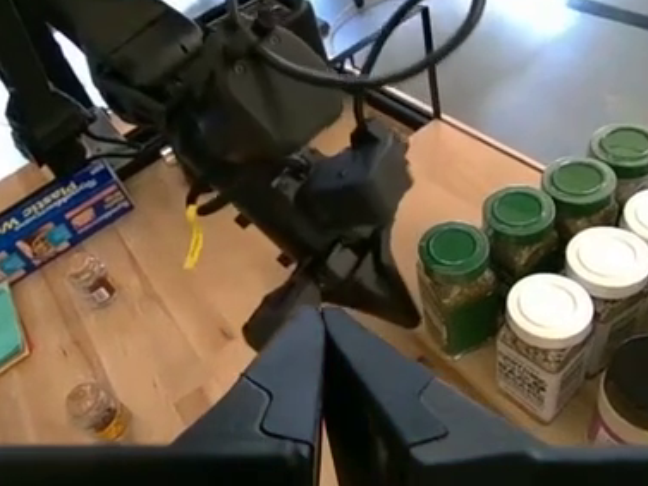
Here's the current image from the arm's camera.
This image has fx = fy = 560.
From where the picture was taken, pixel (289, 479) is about 3.5 centimetres away.
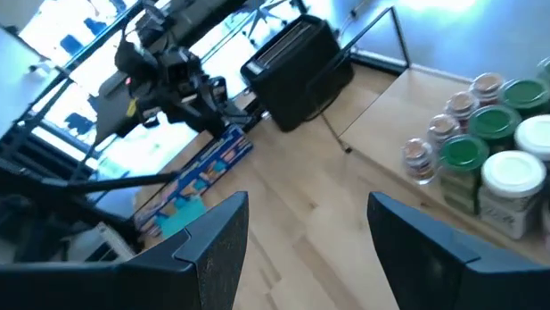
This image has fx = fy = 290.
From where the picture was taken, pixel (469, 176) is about 28.9 centimetres away.
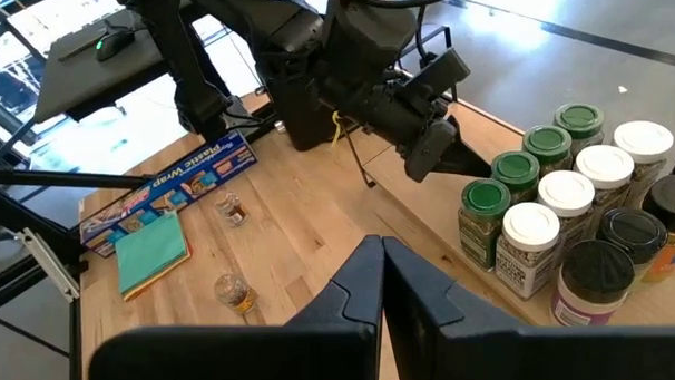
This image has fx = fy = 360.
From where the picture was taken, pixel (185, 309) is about 56.2 centimetres away.
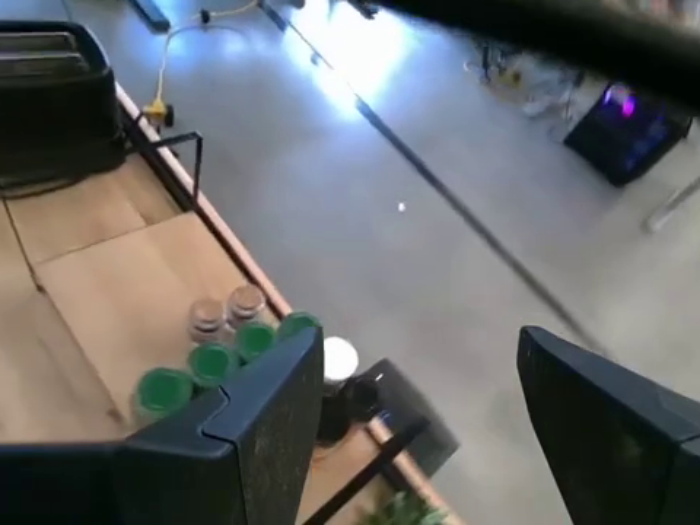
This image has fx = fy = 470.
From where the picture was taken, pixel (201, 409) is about 6.8 centimetres away.
